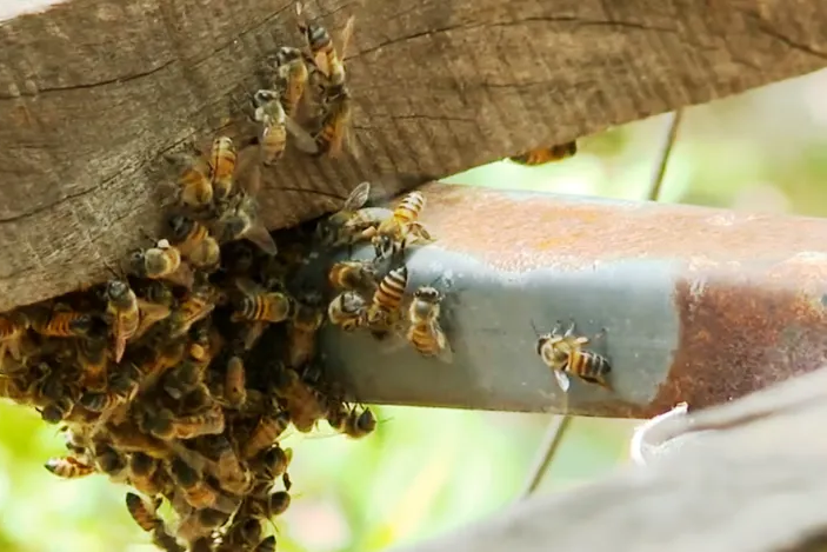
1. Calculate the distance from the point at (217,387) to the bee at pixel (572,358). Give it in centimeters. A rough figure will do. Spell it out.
Six centimetres
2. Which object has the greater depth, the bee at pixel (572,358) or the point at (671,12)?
The point at (671,12)
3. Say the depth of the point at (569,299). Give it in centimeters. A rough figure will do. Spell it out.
Twenty-six centimetres
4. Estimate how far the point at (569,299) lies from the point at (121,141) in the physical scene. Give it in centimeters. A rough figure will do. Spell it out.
Seven centimetres
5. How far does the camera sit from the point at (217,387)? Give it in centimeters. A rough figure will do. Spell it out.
Thirty centimetres
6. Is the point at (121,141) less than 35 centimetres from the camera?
Yes
